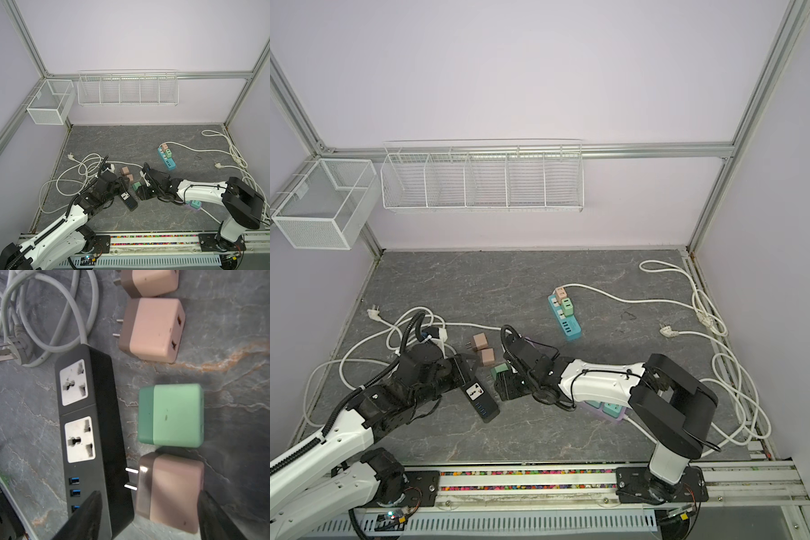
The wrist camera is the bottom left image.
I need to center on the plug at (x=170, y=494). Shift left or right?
From what I can see, right.
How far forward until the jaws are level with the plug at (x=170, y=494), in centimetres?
Estimated 1.1 centimetres.
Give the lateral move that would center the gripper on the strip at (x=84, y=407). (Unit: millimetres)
Roughly 54 millimetres left.
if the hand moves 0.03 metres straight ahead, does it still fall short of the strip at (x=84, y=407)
yes
